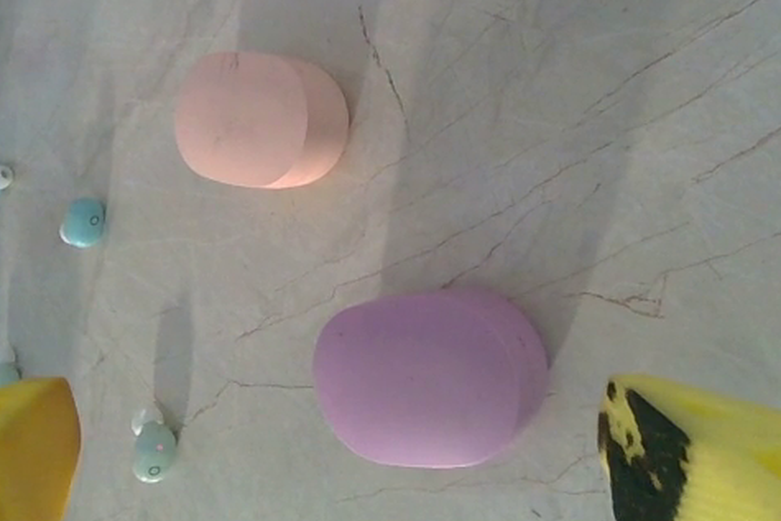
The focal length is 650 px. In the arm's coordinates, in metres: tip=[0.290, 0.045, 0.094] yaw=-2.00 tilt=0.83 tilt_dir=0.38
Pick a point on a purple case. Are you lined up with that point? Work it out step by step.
Purple case: at (431, 377)
Spot straight below the gripper: (519, 338)
Gap right in the picture ≈ -0.020 m
Gap up in the picture ≈ -0.010 m
Picture right, in the arm's axes = (cos(yaw), sin(yaw)) = (cos(-2.00), sin(-2.00)) = (-0.416, -0.909)
Picture up, in the arm's axes = (-sin(yaw), cos(yaw)) = (0.909, -0.416)
Move = gap right × picture right + gap up × picture up = -0.020 × (-0.416, -0.909) + (-0.010) × (0.909, -0.416) = (-0.001, 0.022) m
Goal = tip + move = (0.290, 0.045) + (-0.001, 0.022) = (0.289, 0.067) m
Length of the move = √((-0.001)² + 0.022²) = 0.022 m
Lined up (within 0.02 m)? 0.022 ≥ 0.02, so no
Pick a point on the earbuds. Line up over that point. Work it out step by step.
Earbuds: at (83, 222)
Spot straight below the gripper: (519, 338)
Gap right in the picture ≈ -0.194 m
Gap up in the picture ≈ 0.025 m
Picture right, in the arm's axes = (cos(yaw), sin(yaw)) = (cos(-2.00), sin(-2.00)) = (-0.416, -0.909)
Picture up, in the arm's axes = (-sin(yaw), cos(yaw)) = (0.909, -0.416)
Move = gap right × picture right + gap up × picture up = -0.194 × (-0.416, -0.909) + 0.025 × (0.909, -0.416) = (0.103, 0.166) m
Goal = tip + move = (0.290, 0.045) + (0.103, 0.166) = (0.393, 0.211) m
Length of the move = √(0.103² + 0.166²) = 0.195 m
Lined up before the move (within 0.02 m)? 0.195 ≥ 0.02, so no
